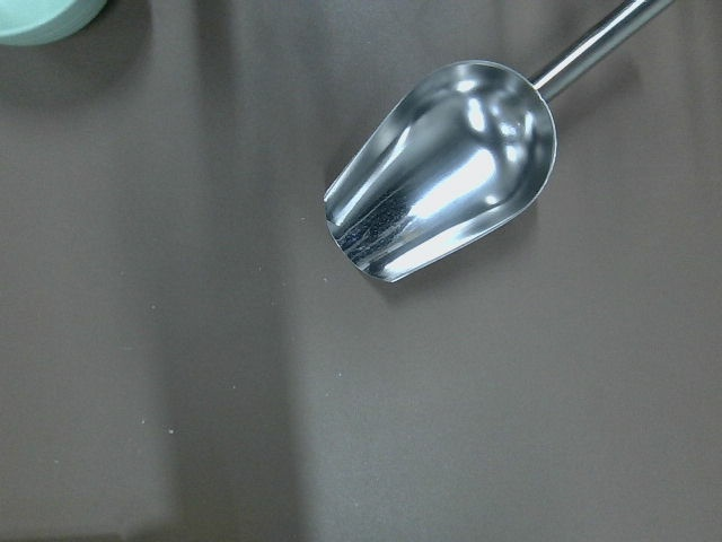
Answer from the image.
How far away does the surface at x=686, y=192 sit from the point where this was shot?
~33.9 cm
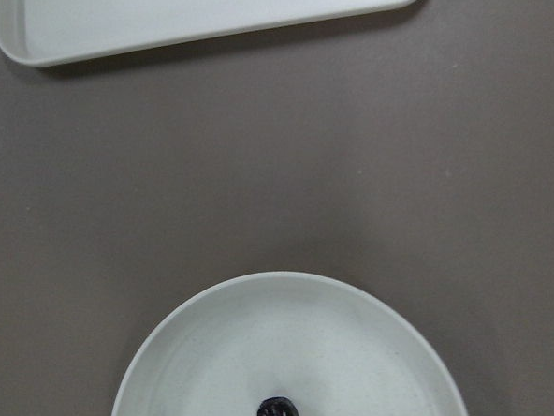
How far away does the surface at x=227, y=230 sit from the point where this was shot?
~27.5 cm
